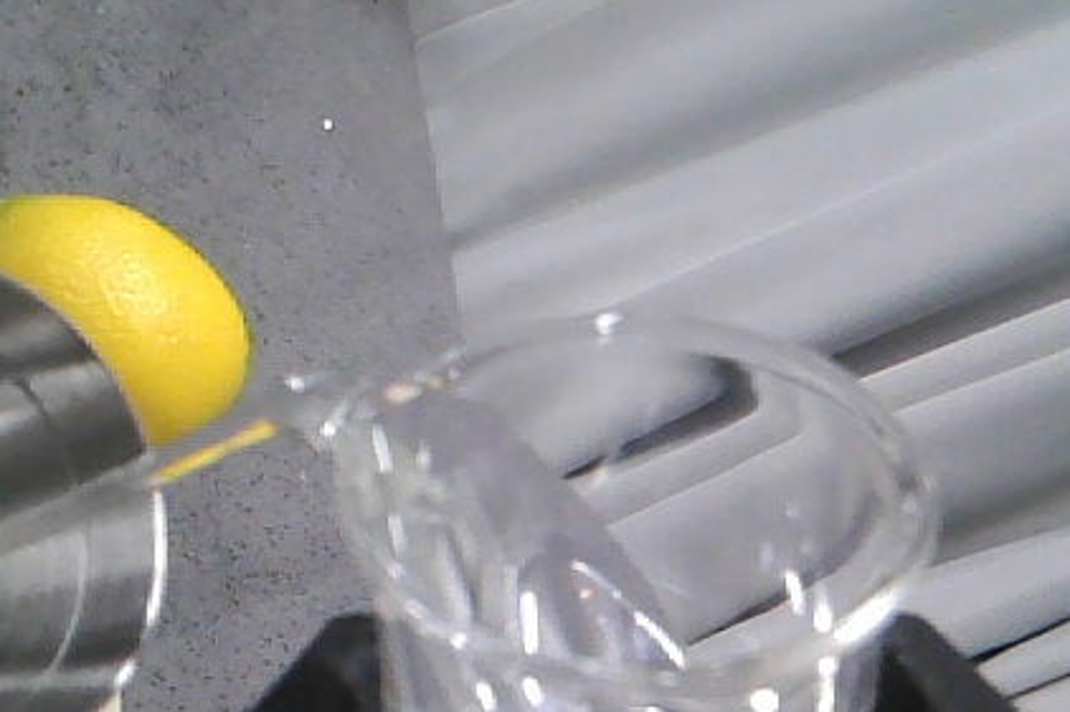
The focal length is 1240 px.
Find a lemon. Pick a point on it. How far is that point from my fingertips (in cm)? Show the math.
Where the fingertips would meet: pixel (646, 704), depth ≈ 11.7 cm
Lemon: pixel (163, 320), depth ≈ 34.1 cm
Forward = object depth - fingertip depth = 34.1 - 11.7 = 22.4 cm
Right of the fingertips ≈ -13.1 cm
Down from the fingertips ≈ -4.5 cm
Straight-line distance = sqrt(forward^2 + right^2 + down^2) = sqrt(22.4^2 + (-13.1)^2 + (-4.5)^2) = 26.3 cm
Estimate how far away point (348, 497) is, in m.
0.12
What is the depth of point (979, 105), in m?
0.75
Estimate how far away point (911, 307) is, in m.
0.69
